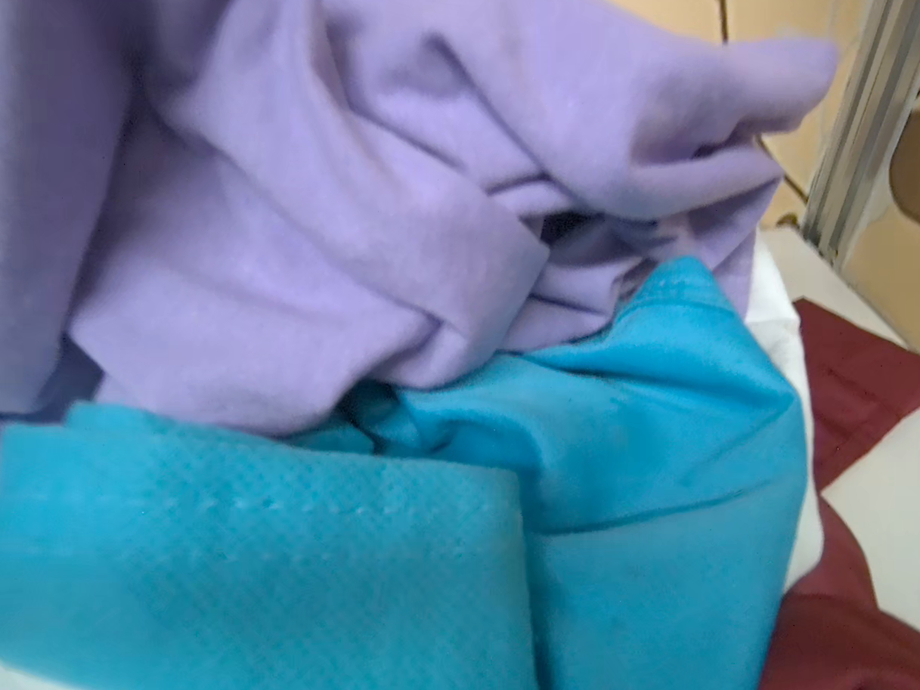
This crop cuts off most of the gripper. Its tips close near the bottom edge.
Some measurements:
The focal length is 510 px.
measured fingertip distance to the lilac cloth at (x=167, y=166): 12.3 cm
